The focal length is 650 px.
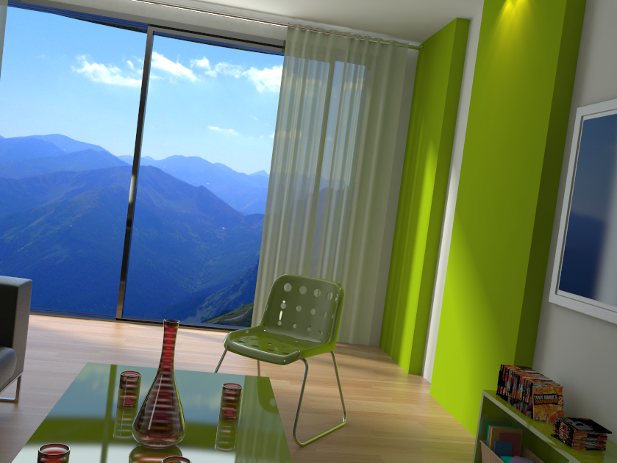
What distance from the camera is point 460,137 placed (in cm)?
464

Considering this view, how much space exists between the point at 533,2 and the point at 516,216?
1167 mm

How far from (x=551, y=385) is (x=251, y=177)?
9216 mm

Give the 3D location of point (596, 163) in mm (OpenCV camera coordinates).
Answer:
(1269, -299, 2847)

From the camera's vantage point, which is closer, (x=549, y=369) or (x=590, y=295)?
(x=590, y=295)

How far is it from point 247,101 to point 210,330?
680cm

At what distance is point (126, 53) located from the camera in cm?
1113

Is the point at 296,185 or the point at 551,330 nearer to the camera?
the point at 551,330

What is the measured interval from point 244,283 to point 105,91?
13.2 feet

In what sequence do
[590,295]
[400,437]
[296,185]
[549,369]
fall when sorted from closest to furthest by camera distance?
1. [590,295]
2. [549,369]
3. [400,437]
4. [296,185]

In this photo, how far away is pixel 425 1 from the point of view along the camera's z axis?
4.48 m

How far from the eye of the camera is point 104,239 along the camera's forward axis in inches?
443

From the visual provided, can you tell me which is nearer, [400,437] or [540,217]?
[540,217]

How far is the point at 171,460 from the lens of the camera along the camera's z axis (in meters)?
1.70

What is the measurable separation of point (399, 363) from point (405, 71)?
247 centimetres

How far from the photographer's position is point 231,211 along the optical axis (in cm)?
1161

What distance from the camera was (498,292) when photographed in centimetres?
350

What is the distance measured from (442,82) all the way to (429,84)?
1.00 feet

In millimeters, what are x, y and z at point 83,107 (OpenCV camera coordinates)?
(-3742, -2061, 10988)

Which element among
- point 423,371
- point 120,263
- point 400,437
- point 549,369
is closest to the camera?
point 549,369

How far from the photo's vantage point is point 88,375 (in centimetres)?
270

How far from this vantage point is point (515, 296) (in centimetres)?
329

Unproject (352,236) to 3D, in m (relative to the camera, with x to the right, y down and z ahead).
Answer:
(0.37, 0.04, 5.48)
